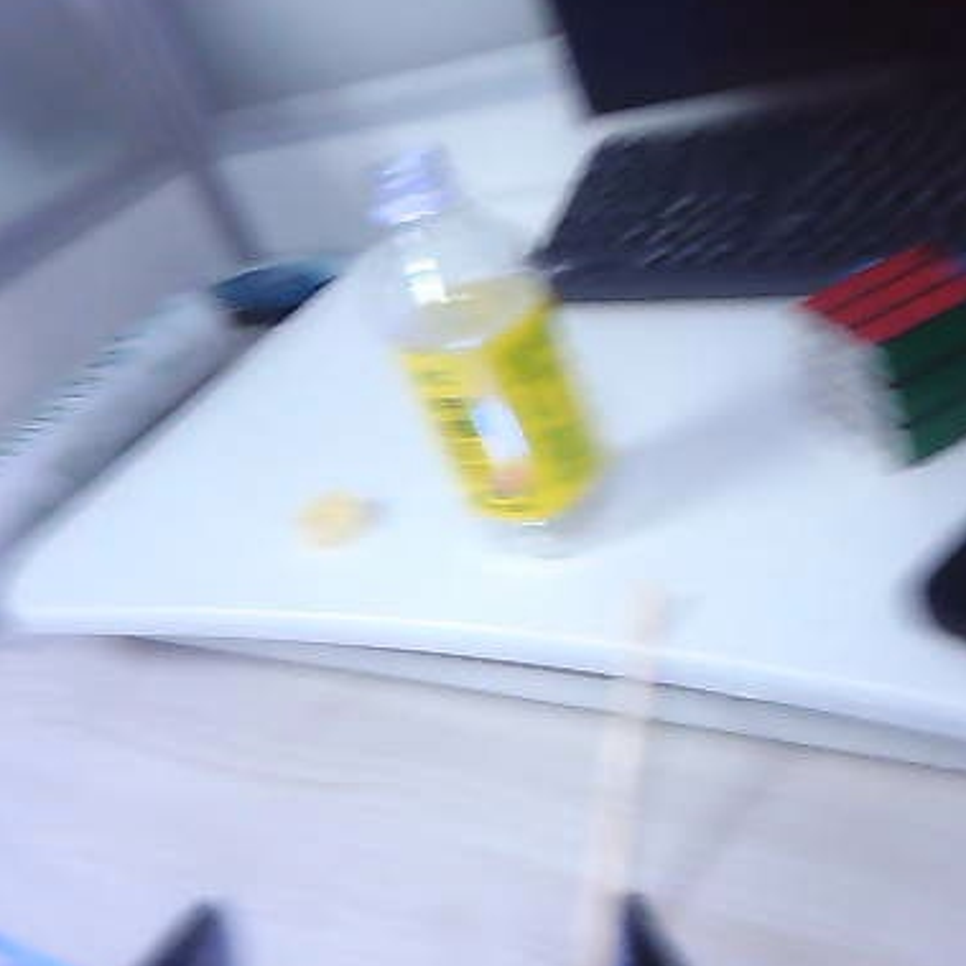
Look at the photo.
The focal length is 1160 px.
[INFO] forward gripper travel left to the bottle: 337 millimetres
